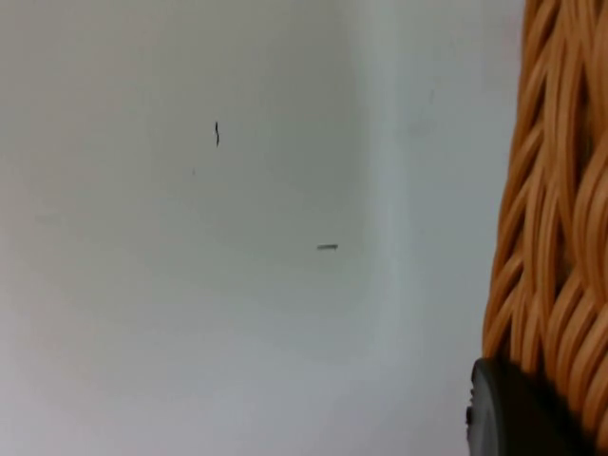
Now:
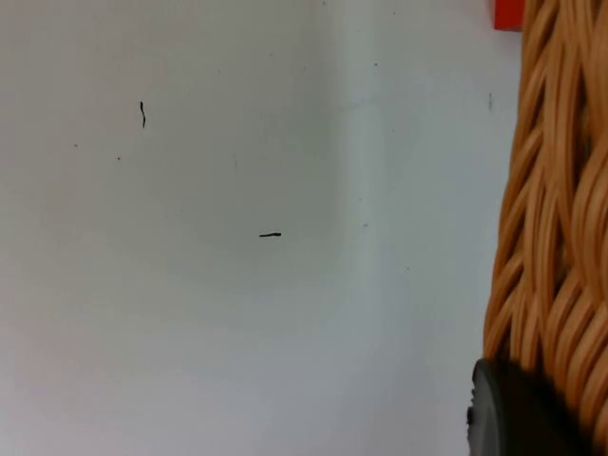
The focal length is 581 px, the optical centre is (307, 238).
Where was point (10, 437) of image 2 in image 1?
[84, 434]
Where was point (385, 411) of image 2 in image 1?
[430, 434]
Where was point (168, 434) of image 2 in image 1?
[225, 441]
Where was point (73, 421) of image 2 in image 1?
[141, 422]
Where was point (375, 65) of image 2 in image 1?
[431, 101]
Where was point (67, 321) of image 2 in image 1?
[142, 328]
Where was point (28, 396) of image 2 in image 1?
[102, 396]
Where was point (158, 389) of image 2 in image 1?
[218, 396]
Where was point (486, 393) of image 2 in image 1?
on the gripper
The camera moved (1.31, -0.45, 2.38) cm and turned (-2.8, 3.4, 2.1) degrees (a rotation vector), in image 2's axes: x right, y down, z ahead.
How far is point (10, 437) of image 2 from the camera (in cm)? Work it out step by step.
Match in image 1: (84, 434)
Lens distortion: small
With the camera's turn undone = (84, 434) rotated by (2.8, -3.4, -2.1) degrees = (54, 416)
Disparity in x = 54 - 10 = 44 px
Pixels from centre = 54 - 307 = -253 px
Depth = (focal length * move right - pixels from centre * move ahead) / disparity = (581 * 1.31 - (-253) * 2.38) / 44 = (761.11 - (-602.14)) / 44 = 1363.25 / 44 = 31.0 cm
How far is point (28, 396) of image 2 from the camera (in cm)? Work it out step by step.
Match in image 1: (102, 396)
Lens distortion: small
With the camera's turn undone = (102, 396) rotated by (2.8, -3.4, -2.1) degrees = (71, 377)
Disparity in x = 71 - 28 = 43 px
Pixels from centre = 71 - 307 = -236 px
Depth = (focal length * move right - pixels from centre * move ahead) / disparity = (581 * 1.31 - (-236) * 2.38) / 43 = (761.11 - (-561.68)) / 43 = 1322.79 / 43 = 30.8 cm
